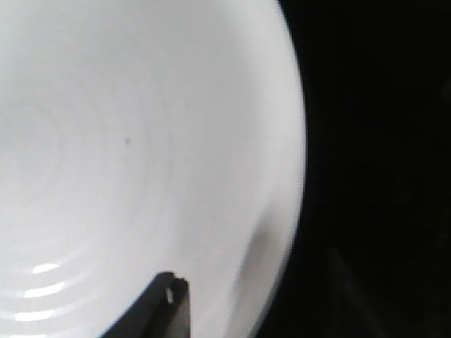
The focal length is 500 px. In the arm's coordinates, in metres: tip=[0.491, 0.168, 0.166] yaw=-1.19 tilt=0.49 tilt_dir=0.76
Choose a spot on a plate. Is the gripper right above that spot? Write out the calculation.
Plate: at (76, 140)
Spot straight below the gripper: (266, 298)
Error right in the image ≈ -0.059 m
Error up in the image ≈ 0.046 m
Image right, in the arm's axes = (cos(yaw), sin(yaw)) = (cos(-1.19), sin(-1.19)) = (0.372, -0.928)
Image up, in the arm's axes = (-sin(yaw), cos(yaw)) = (0.928, 0.372)
Move = error right × image right + error up × image up = -0.059 × (0.372, -0.928) + 0.046 × (0.928, 0.372) = (0.021, 0.072) m
Target = tip + move = (0.491, 0.168) + (0.021, 0.072) = (0.512, 0.240) m
Length of the move = √(0.021² + 0.072²) = 0.075 m
Lined up (within 0.02 m)? 0.075 ≥ 0.02, so no
